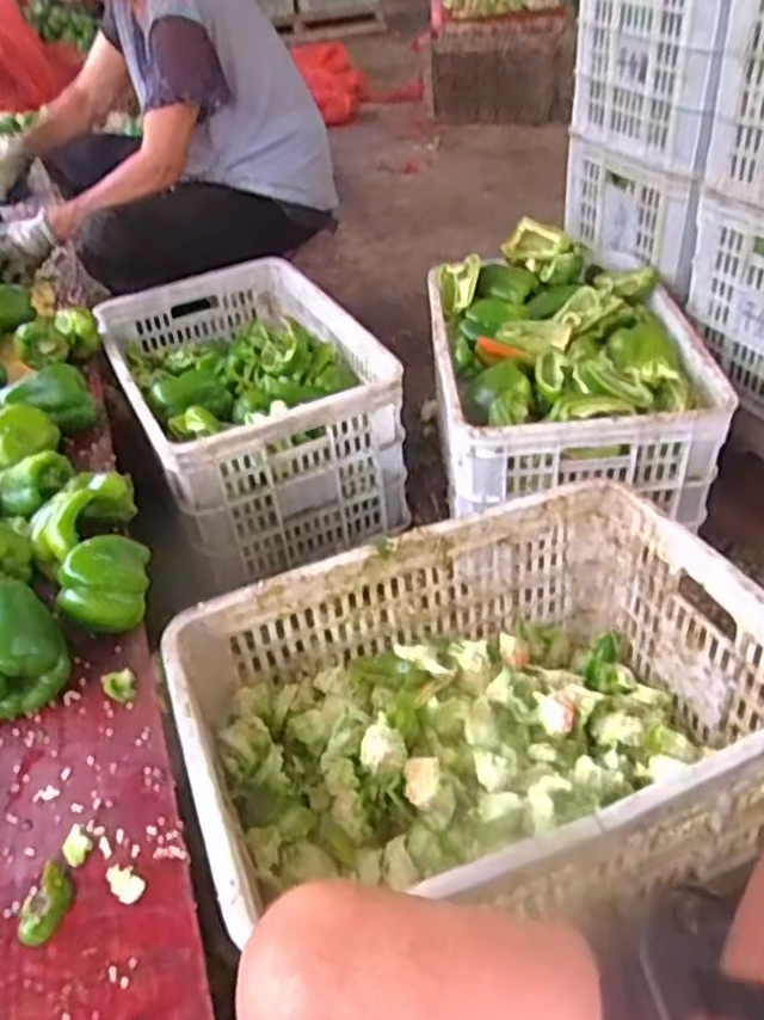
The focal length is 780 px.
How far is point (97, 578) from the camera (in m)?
0.721
